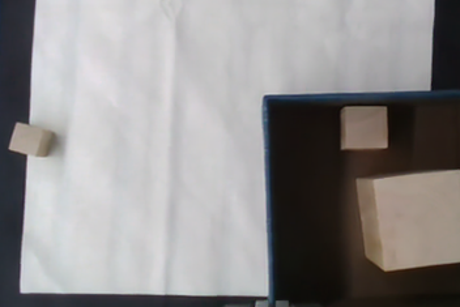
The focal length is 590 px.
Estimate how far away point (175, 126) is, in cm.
43.4
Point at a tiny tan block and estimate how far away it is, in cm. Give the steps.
Pixel: (362, 119)
Opposite edges: (341, 128), (387, 128)
Size in pixels = 387 - 341 = 46 px
Physical size ~ 3.2 cm
Depth = focal length * physical size / size in pixels = 590 * 3.2 / 46 = 41.0 cm
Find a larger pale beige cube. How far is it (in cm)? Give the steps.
Pixel: (412, 204)
Opposite edges: (409, 174), (420, 267)
Size in pixels = sqrt((420 - 409)**2 + (267 - 174)**2) = 94 px
Physical size ~ 6.0 cm
Depth = focal length * physical size / size in pixels = 590 * 6.0 / 94 = 37.7 cm
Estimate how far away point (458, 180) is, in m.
0.379
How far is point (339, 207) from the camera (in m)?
0.434
